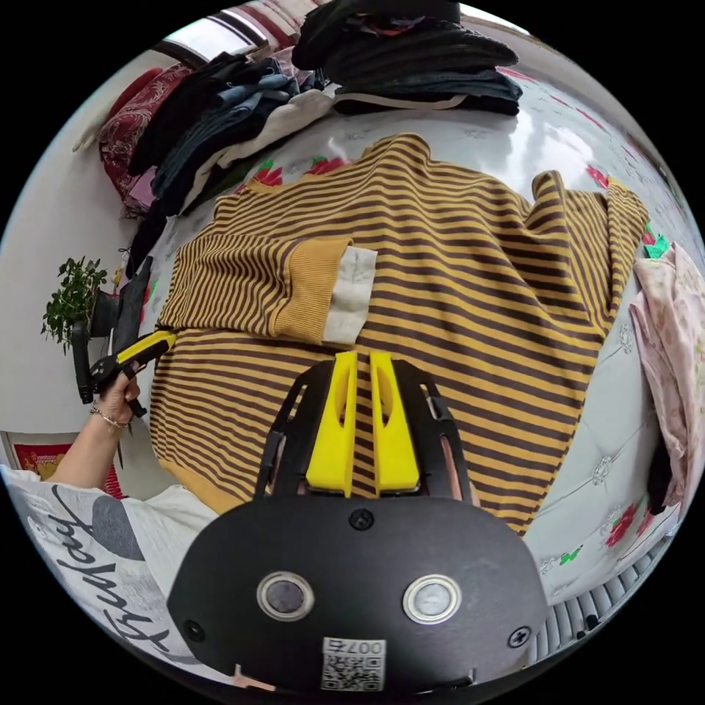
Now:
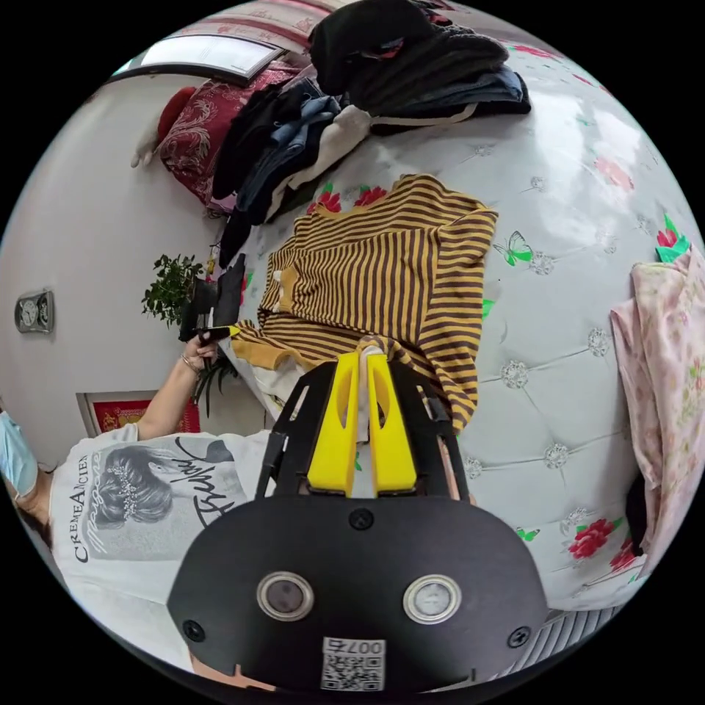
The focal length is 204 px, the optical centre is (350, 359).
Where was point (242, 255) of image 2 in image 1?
[150, 259]
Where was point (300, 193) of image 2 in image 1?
[230, 174]
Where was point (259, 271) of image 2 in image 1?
[164, 275]
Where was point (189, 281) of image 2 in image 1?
[90, 293]
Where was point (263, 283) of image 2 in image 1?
[166, 290]
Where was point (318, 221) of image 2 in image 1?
[248, 199]
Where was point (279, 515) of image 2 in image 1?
on the gripper
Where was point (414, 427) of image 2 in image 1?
on the gripper
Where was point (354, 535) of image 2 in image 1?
on the gripper
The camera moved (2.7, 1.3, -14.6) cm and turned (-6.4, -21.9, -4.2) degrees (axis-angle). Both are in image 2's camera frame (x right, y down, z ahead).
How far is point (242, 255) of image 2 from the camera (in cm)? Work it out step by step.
Same point in image 1: (150, 259)
Lens distortion: too large to triangulate
Estimated depth: about 73.6 cm
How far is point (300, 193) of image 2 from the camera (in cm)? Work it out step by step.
Same point in image 1: (230, 174)
Lens distortion: too large to triangulate
Estimated depth: about 46.2 cm
